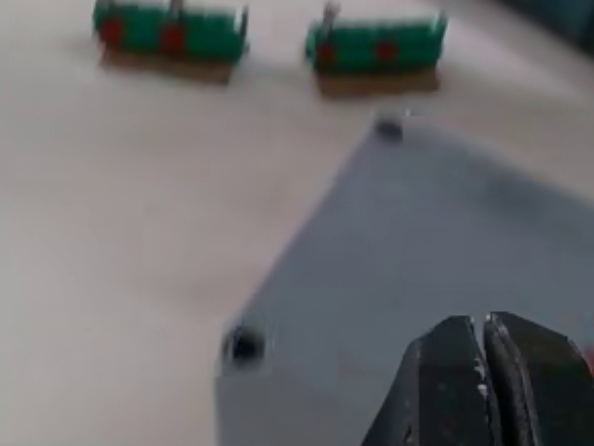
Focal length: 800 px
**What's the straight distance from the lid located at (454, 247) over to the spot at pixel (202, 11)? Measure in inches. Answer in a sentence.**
Measured in 3D, the distance from the lid located at (454, 247) to the spot at pixel (202, 11) is 5.8 inches.

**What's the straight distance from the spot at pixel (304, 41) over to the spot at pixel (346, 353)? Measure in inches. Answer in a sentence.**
Measured in 3D, the distance from the spot at pixel (304, 41) to the spot at pixel (346, 353) is 6.7 inches.

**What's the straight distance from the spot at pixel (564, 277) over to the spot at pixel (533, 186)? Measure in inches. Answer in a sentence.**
Measured in 3D, the distance from the spot at pixel (564, 277) to the spot at pixel (533, 186) is 1.0 inches.

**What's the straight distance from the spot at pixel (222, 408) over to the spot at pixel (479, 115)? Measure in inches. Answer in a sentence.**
Measured in 3D, the distance from the spot at pixel (222, 408) to the spot at pixel (479, 115) is 6.5 inches.

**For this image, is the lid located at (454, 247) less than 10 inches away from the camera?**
yep

